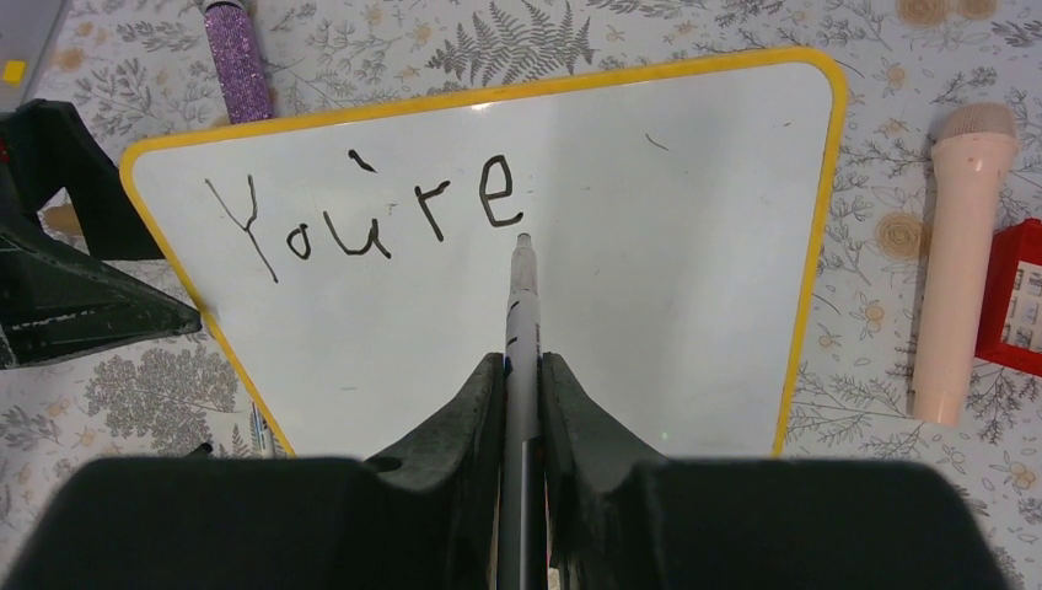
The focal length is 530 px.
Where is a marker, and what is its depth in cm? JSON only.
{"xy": [522, 509], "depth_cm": 9.7}
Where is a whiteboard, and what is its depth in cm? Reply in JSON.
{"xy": [667, 159], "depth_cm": 24.3}
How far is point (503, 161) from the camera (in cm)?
24.7
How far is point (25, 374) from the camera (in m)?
0.50
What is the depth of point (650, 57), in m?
0.47
